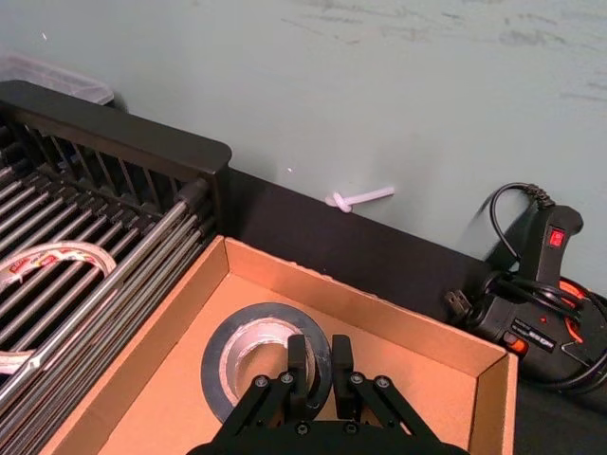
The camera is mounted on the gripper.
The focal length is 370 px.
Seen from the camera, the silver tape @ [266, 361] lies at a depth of 244 millimeters.
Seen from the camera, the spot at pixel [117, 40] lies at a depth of 342 millimeters.
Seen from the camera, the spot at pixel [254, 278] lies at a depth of 280 millimeters.
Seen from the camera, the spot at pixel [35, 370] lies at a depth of 161 millimeters.
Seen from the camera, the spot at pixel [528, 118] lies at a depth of 230 millimeters.
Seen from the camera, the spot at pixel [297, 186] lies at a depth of 364 millimeters.
